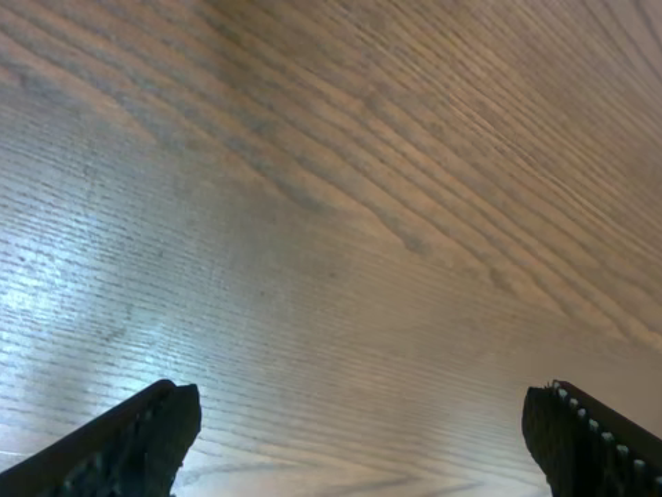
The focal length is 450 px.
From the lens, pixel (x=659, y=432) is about 496 millimetres away.
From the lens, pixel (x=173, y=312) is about 267 millimetres away.
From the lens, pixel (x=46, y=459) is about 65 millimetres away.
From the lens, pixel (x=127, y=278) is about 253 millimetres away.
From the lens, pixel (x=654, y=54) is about 315 millimetres away.
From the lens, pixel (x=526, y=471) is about 433 millimetres away.
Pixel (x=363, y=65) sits 254 millimetres from the camera.
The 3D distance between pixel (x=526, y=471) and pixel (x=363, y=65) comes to 414 millimetres.
